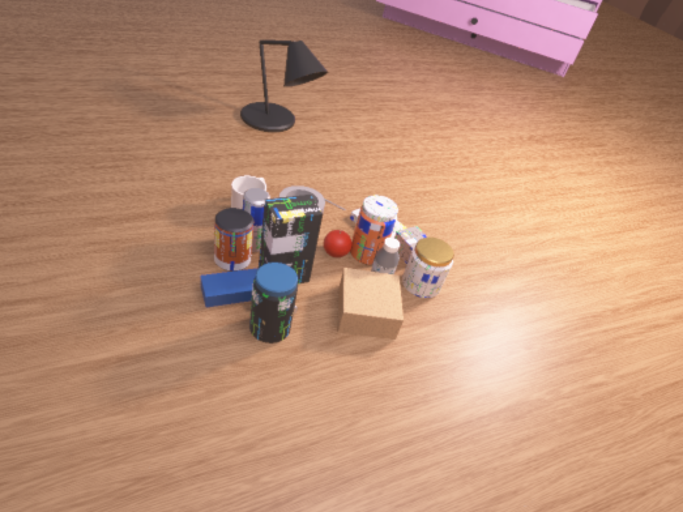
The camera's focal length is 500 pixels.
What's the straight distance from the box at (370, 303) over to the can at (233, 238)? A rough figure will do.
The real-world distance between the box at (370, 303) and the can at (233, 238) is approximately 29 cm.
I want to know how far the jar at (427, 267) is from the camera. A rough figure will do.
The depth at the jar at (427, 267) is 100 cm.
I'd like the distance from the camera to the can at (233, 238). A rough figure will do.
Measured from the camera, the can at (233, 238) is 95 cm away.
How much distance separates the camera from the box at (370, 303)? A rough figure will do.
From the look of it, the box at (370, 303) is 93 cm from the camera.
In this picture, how far from the camera is pixel (337, 237)? A rough figure will do.
Pixel (337, 237) appears at a camera distance of 106 cm.
Range to pixel (397, 243)? A rough figure will do.
Pixel (397, 243) has a depth from the camera of 99 cm.
Checking: how far is pixel (268, 112) from my camera right now? A rough figure will do.
Looking through the camera, pixel (268, 112) is about 149 cm away.
